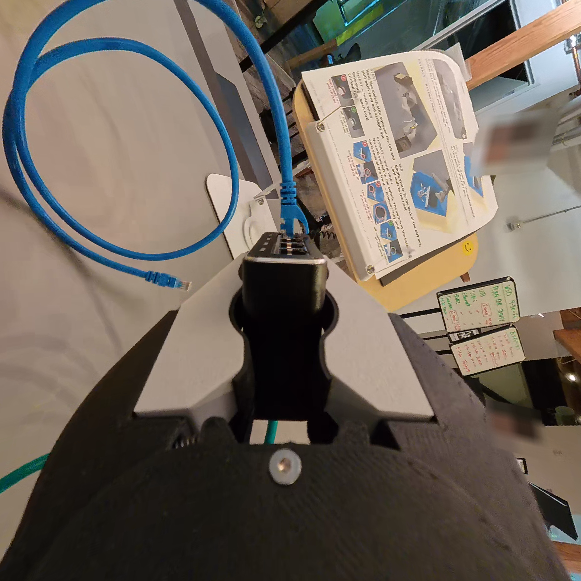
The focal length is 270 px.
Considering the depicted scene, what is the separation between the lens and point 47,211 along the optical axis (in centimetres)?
20.5

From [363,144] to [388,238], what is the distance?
0.13 m

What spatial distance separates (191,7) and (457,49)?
1.36 meters

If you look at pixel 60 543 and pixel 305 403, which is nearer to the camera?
pixel 60 543

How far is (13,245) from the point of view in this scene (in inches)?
7.20

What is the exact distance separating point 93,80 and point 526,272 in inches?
199.45

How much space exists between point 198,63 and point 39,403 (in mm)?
554

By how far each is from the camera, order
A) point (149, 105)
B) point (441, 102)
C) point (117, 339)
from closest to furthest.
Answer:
point (117, 339)
point (149, 105)
point (441, 102)

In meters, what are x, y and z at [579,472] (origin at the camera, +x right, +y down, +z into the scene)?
(5.224, 3.281, 5.056)

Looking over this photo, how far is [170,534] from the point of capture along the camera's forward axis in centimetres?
4.2

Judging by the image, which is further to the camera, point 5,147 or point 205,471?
point 5,147

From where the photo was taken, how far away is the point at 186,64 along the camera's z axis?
0.42 metres

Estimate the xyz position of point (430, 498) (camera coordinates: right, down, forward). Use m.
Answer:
(0.024, 0.036, 0.048)

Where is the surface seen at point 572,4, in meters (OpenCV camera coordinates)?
(1.847, -1.881, 1.742)

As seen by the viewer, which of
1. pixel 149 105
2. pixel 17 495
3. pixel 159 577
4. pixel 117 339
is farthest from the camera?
pixel 149 105

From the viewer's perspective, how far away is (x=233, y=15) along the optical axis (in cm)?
10.7

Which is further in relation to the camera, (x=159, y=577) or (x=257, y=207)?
(x=257, y=207)

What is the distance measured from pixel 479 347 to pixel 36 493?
1.81 metres

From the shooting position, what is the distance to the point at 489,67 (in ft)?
6.48

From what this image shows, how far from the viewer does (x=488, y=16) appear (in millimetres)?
2870

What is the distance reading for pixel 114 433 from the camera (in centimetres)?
5.8

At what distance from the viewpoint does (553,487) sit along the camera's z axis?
16.525 feet

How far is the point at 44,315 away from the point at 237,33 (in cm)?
21.6
